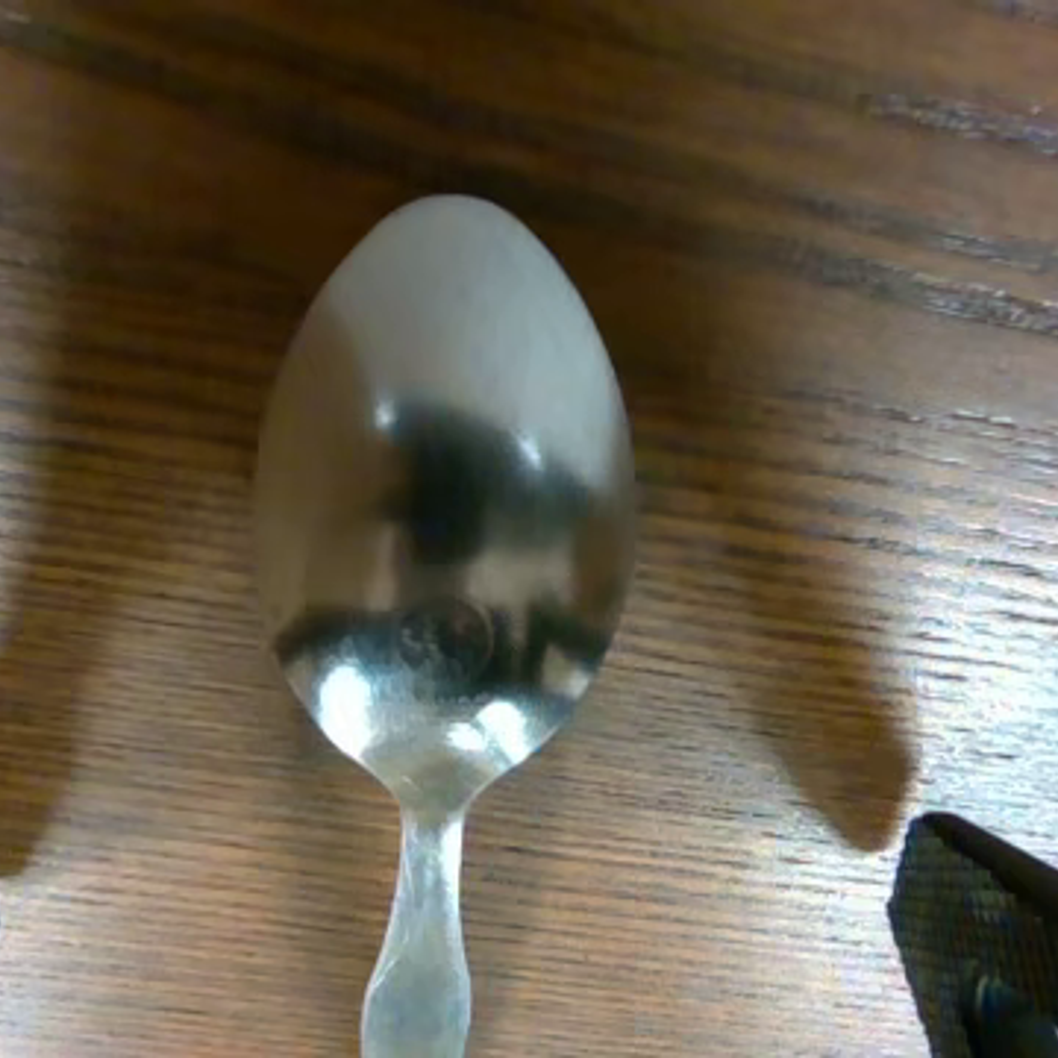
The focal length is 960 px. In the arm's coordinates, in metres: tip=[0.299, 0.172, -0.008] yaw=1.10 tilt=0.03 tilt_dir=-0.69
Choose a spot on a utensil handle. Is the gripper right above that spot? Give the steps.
Utensil handle: pixel (418, 1009)
Where the gripper would land: (440, 868)
Error right in the picture ≈ -0.002 m
Error up in the picture ≈ -0.008 m
Picture right, in the arm's axes = (cos(yaw), sin(yaw)) = (cos(1.10), sin(1.10)) = (0.454, 0.891)
Picture up, in the arm's axes = (-sin(yaw), cos(yaw)) = (-0.891, 0.454)
Move = error right × picture right + error up × picture up = -0.002 × (0.454, 0.891) + (-0.008) × (-0.891, 0.454) = (0.006, -0.005) m
New position = tip + move = (0.299, 0.172) + (0.006, -0.005) = (0.305, 0.167) m
Distance to move = √(0.006² + (-0.005)²) = 0.008 m
Lined up (within 0.02 m)? 0.008 < 0.02, so yes
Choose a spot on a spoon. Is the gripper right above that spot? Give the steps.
Spoon: pixel (442, 451)
Where the gripper would land: (440, 868)
Error right in the picture ≈ 0.000 m
Error up in the picture ≈ 0.048 m
Picture right, in the arm's axes = (cos(yaw), sin(yaw)) = (cos(1.10), sin(1.10)) = (0.454, 0.891)
Picture up, in the arm's axes = (-sin(yaw), cos(yaw)) = (-0.891, 0.454)
Move = error right × picture right + error up × picture up = 0.000 × (0.454, 0.891) + 0.048 × (-0.891, 0.454) = (-0.043, 0.022) m
New position = tip + move = (0.299, 0.172) + (-0.043, 0.022) = (0.256, 0.194) m
Distance to move = √((-0.043)² + 0.022²) = 0.048 m
Lined up (within 0.02 m)? 0.048 ≥ 0.02, so no
